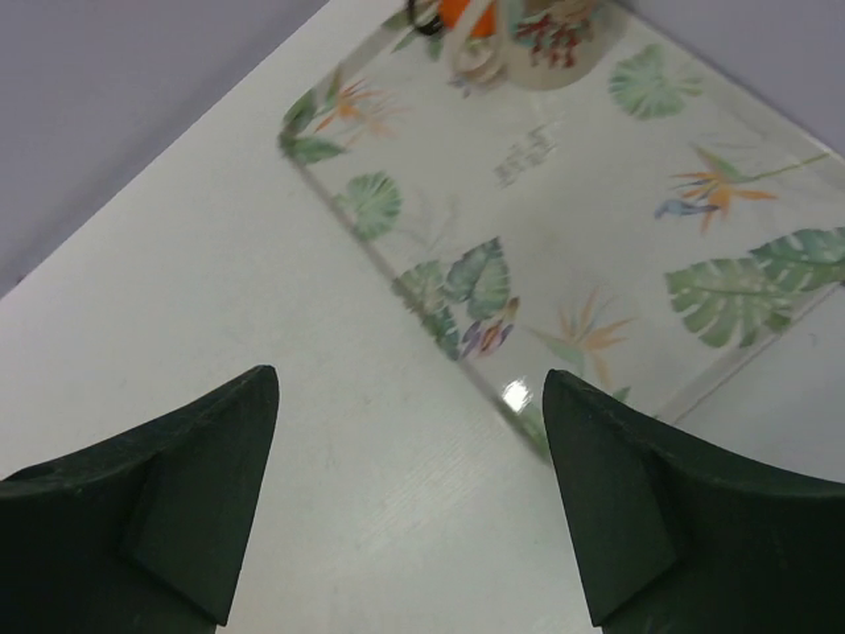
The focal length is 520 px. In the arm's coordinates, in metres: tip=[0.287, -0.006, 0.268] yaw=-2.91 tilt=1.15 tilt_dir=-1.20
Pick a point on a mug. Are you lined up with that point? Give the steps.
Mug: pixel (547, 40)
Where the gripper would land, going straight down: (520, 427)
Gap right in the picture ≈ 0.042 m
Gap up in the picture ≈ 0.296 m
Picture right, in the arm's axes = (cos(yaw), sin(yaw)) = (cos(-2.91), sin(-2.91)) = (-0.973, -0.230)
Picture up, in the arm's axes = (-sin(yaw), cos(yaw)) = (0.230, -0.973)
Move = gap right × picture right + gap up × picture up = 0.042 × (-0.973, -0.230) + 0.296 × (0.230, -0.973) = (0.027, -0.298) m
New position = tip + move = (0.287, -0.006) + (0.027, -0.298) = (0.314, -0.304) m
Length of the move = √(0.027² + (-0.298)²) = 0.299 m
Lined up (within 0.02 m)? 0.299 ≥ 0.02, so no
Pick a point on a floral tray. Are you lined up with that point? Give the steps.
Floral tray: pixel (626, 227)
Where the gripper would land, going straight down: (520, 427)
Gap right in the picture ≈ 0.090 m
Gap up in the picture ≈ 0.150 m
Picture right, in the arm's axes = (cos(yaw), sin(yaw)) = (cos(-2.91), sin(-2.91)) = (-0.973, -0.230)
Picture up, in the arm's axes = (-sin(yaw), cos(yaw)) = (0.230, -0.973)
Move = gap right × picture right + gap up × picture up = 0.090 × (-0.973, -0.230) + 0.150 × (0.230, -0.973) = (-0.053, -0.167) m
New position = tip + move = (0.287, -0.006) + (-0.053, -0.167) = (0.234, -0.173) m
Length of the move = √((-0.053)² + (-0.167)²) = 0.175 m
Lined up (within 0.02 m)? 0.175 ≥ 0.02, so no
